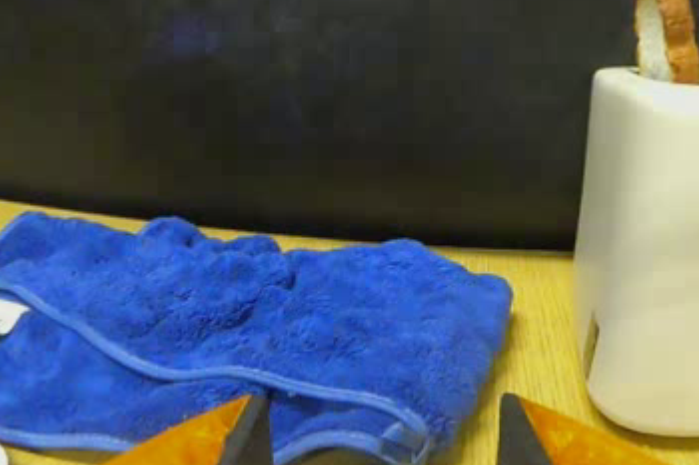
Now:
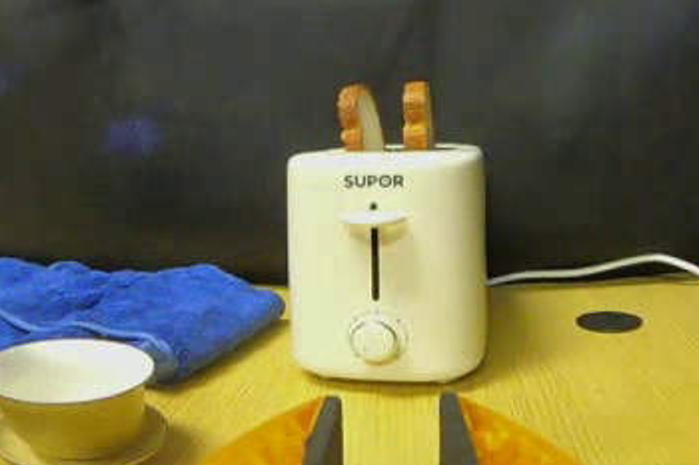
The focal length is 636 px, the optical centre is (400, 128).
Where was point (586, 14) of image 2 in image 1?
out of view
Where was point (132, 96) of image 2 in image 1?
out of view
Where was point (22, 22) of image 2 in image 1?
out of view
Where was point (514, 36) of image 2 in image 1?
out of view
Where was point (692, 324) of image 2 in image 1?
out of view
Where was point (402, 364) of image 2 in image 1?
out of view
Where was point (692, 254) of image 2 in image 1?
out of view
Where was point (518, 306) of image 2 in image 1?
out of view
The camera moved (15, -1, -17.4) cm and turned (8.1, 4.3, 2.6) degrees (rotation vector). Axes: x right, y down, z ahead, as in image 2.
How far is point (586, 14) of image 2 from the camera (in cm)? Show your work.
In image 1: out of view, so can't triangulate
Estimated depth ≈ 58.5 cm
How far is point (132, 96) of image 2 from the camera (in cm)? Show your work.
In image 1: out of view, so can't triangulate
Estimated depth ≈ 61.3 cm
